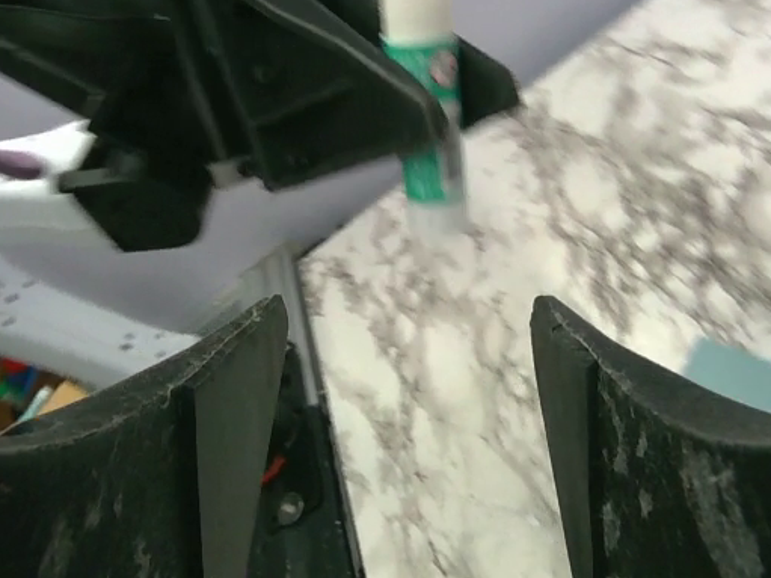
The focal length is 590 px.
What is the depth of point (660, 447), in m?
0.065
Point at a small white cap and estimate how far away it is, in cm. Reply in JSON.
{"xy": [414, 0], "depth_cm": 15.3}
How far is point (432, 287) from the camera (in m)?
0.644
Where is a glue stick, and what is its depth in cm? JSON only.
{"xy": [420, 39], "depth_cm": 15.5}
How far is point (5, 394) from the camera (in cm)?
225.0
